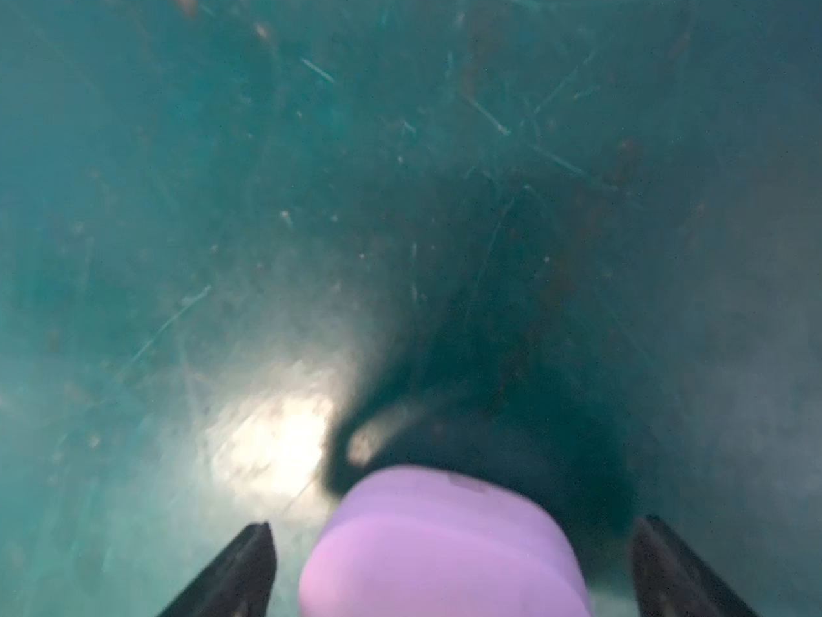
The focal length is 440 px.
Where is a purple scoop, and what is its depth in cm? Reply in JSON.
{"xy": [442, 589], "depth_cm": 7.9}
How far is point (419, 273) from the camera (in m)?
0.102
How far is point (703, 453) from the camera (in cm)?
9.9
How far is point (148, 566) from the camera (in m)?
0.123
